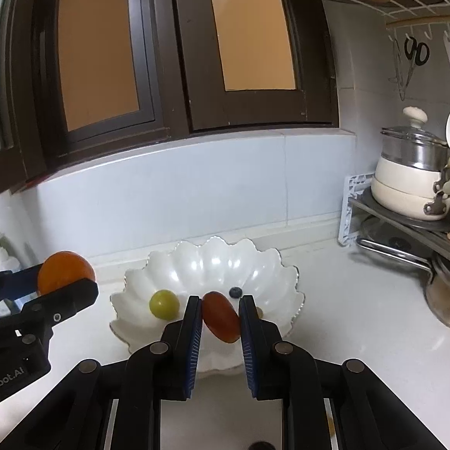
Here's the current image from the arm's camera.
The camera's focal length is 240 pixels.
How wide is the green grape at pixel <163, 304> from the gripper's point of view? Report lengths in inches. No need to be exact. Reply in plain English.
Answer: The true width of the green grape at pixel <163, 304> is 2 inches.
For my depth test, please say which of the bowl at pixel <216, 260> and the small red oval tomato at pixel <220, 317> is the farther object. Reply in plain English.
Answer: Of the bowl at pixel <216, 260> and the small red oval tomato at pixel <220, 317>, the one farther from the camera is the bowl.
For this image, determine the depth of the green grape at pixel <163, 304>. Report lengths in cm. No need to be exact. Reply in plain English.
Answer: Seen from the camera, the green grape at pixel <163, 304> lies at a depth of 34 centimeters.
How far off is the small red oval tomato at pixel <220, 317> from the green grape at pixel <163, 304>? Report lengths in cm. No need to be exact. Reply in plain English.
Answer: The 3D distance between the green grape at pixel <163, 304> and the small red oval tomato at pixel <220, 317> comes to 25 centimeters.
